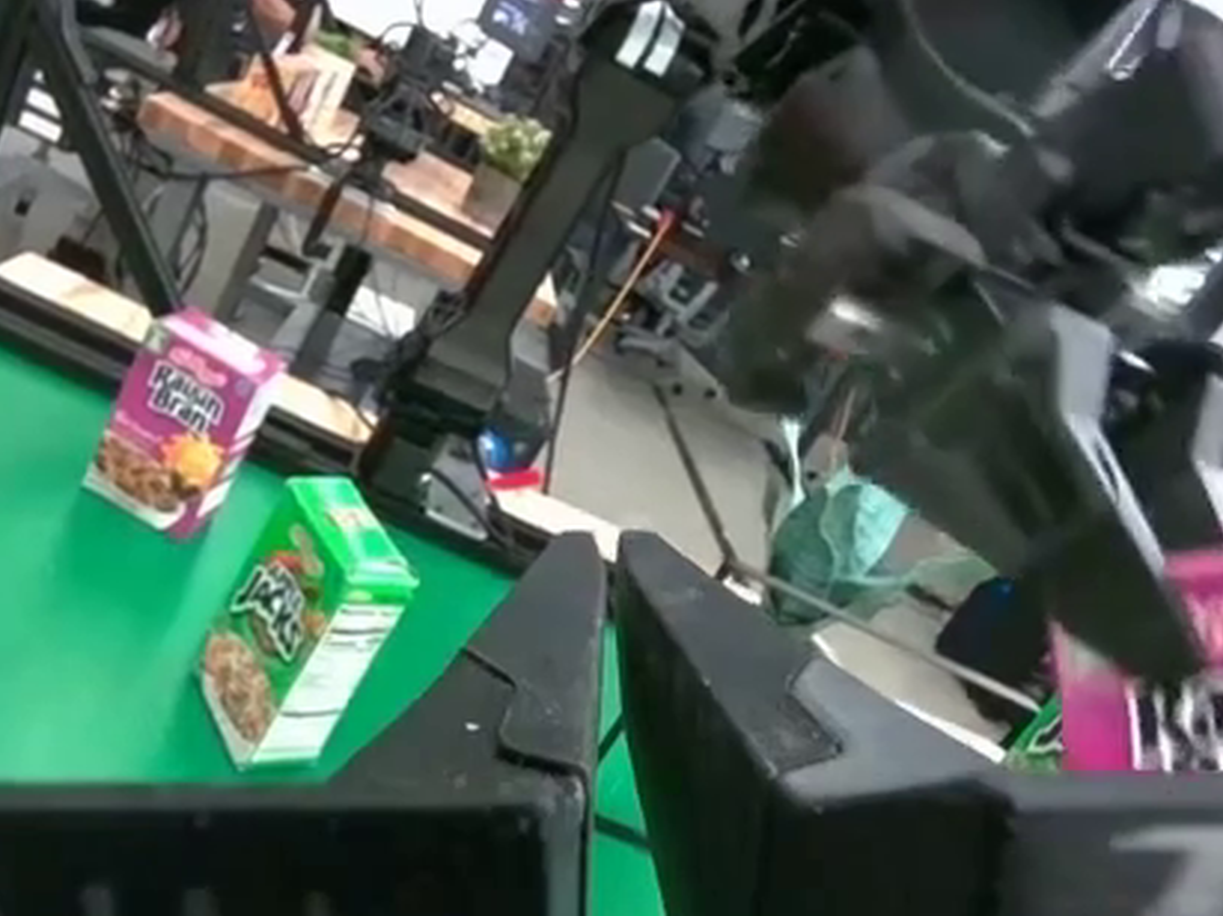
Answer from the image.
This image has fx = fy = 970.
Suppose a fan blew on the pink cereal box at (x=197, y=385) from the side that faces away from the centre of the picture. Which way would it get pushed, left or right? right
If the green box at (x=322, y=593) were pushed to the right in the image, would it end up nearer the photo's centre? yes
